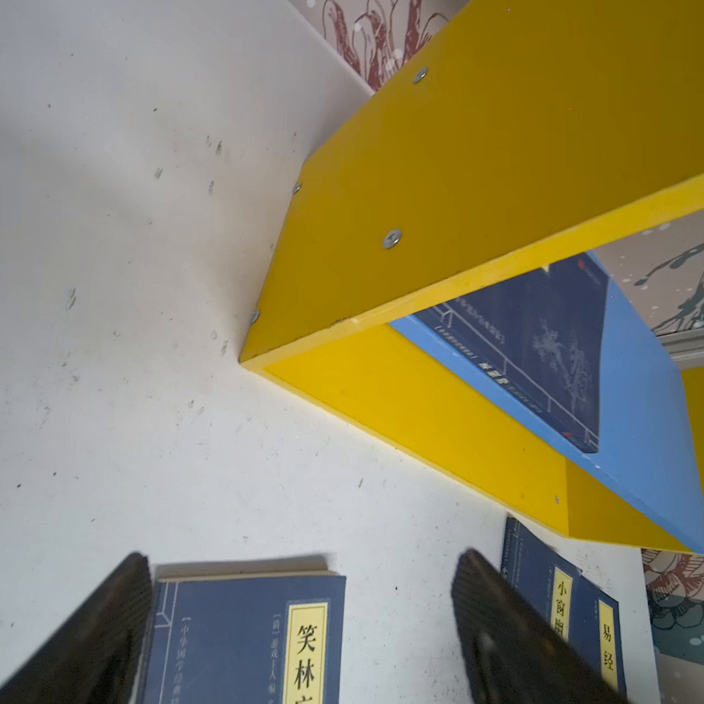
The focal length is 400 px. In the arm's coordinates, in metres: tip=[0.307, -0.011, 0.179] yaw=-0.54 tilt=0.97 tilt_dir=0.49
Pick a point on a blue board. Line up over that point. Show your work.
Blue board: pixel (641, 463)
Where the gripper would land: (117, 523)
Gap right in the image ≈ 0.379 m
Gap up in the image ≈ 0.033 m
Image right, in the arm's axes = (cos(yaw), sin(yaw)) = (cos(-0.54), sin(-0.54)) = (0.858, -0.514)
Image up, in the arm's axes = (-sin(yaw), cos(yaw)) = (0.514, 0.858)
Move = gap right × image right + gap up × image up = 0.379 × (0.858, -0.514) + 0.033 × (0.514, 0.858) = (0.342, -0.166) m
Goal = tip + move = (0.307, -0.011) + (0.342, -0.166) = (0.649, -0.177) m
Distance to move = √(0.342² + (-0.166)²) = 0.380 m
Lined up before the move (within 0.02 m)? 0.380 ≥ 0.02, so no
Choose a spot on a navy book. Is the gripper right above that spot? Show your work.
Navy book: pixel (242, 639)
Where the gripper would land: (117, 523)
Gap right in the image ≈ 0.077 m
Gap up in the image ≈ -0.064 m
Image right, in the arm's axes = (cos(yaw), sin(yaw)) = (cos(-0.54), sin(-0.54)) = (0.858, -0.514)
Image up, in the arm's axes = (-sin(yaw), cos(yaw)) = (0.514, 0.858)
Move = gap right × image right + gap up × image up = 0.077 × (0.858, -0.514) + (-0.064) × (0.514, 0.858) = (0.033, -0.094) m
Goal = tip + move = (0.307, -0.011) + (0.033, -0.094) = (0.340, -0.105) m
Distance to move = √(0.033² + (-0.094)²) = 0.100 m
Lined up (within 0.02 m)? 0.100 ≥ 0.02, so no
